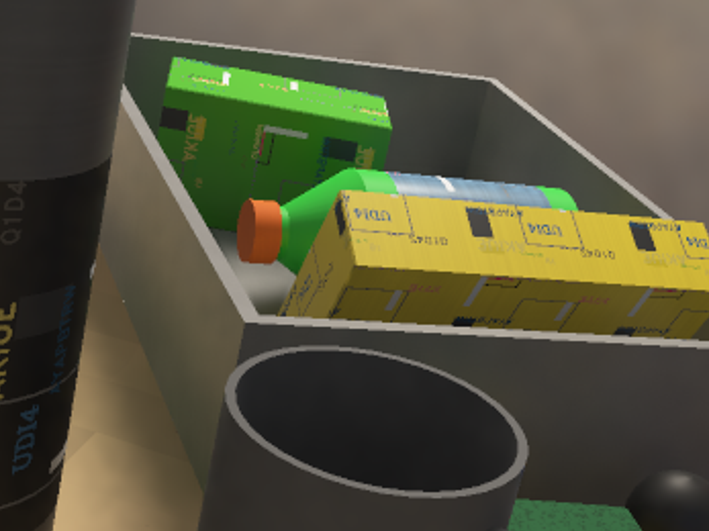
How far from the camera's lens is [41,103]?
1.305 ft

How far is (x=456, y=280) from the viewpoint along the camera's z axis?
2.018 feet

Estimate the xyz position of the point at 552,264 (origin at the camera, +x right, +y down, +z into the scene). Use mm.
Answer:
(81, 0, 631)

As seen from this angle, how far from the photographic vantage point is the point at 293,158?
811 mm

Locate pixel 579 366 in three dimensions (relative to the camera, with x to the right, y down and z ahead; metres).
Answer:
(0.087, 0.039, 0.594)

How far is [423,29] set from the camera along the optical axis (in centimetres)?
118.8

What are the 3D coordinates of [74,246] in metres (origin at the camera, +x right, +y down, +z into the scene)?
(-0.077, -0.005, 0.428)

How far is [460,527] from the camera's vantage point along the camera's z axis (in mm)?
421

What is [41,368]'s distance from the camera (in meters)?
0.435

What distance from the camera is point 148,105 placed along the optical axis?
89.3 cm

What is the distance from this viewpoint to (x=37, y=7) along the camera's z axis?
1.265ft

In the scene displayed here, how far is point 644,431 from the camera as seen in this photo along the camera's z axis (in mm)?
618
